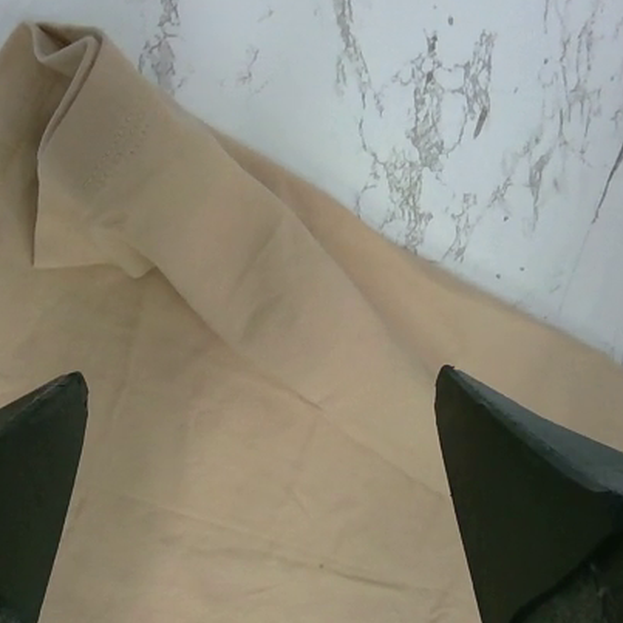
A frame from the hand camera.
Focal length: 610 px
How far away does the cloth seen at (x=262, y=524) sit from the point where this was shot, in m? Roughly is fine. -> 0.34 metres
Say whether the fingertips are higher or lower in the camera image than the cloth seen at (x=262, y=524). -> higher
